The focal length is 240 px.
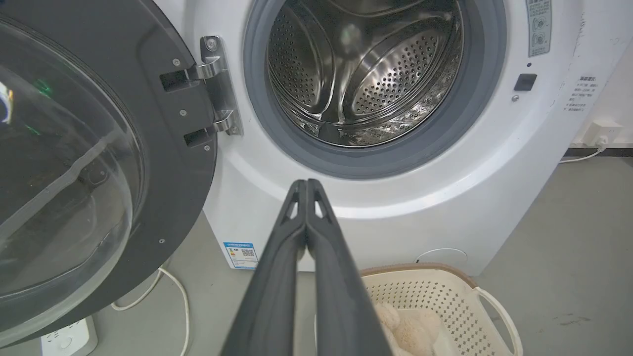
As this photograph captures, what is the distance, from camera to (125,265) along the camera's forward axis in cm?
33.1

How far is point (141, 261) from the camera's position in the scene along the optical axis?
1.135 feet

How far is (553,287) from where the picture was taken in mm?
553

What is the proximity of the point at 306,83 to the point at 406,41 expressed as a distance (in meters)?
0.29

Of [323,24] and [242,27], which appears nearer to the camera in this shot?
[242,27]

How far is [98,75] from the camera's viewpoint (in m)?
0.23

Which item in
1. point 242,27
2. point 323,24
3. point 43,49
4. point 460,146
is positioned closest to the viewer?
point 43,49

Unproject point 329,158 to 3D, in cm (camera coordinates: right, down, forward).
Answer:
(3.2, -2.4, 43.6)

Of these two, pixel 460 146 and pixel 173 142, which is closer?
pixel 173 142

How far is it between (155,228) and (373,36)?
2.145 ft

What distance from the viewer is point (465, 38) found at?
322 mm

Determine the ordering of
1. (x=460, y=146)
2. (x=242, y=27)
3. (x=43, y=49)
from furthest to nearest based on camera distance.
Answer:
(x=460, y=146) → (x=242, y=27) → (x=43, y=49)

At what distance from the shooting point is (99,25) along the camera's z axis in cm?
21.3

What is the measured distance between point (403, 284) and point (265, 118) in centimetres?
41.8

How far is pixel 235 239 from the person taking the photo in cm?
53.5

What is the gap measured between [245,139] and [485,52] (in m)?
0.36

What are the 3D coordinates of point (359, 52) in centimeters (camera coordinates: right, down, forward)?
(13.0, -32.7, 65.7)

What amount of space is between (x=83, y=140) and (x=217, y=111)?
18.2 cm

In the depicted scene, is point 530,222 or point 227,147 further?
point 530,222

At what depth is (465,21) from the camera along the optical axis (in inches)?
11.90

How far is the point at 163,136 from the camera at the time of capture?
0.29 m

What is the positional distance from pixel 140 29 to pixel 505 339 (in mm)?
791

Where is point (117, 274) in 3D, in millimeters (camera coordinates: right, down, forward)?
(-269, 143, 330)
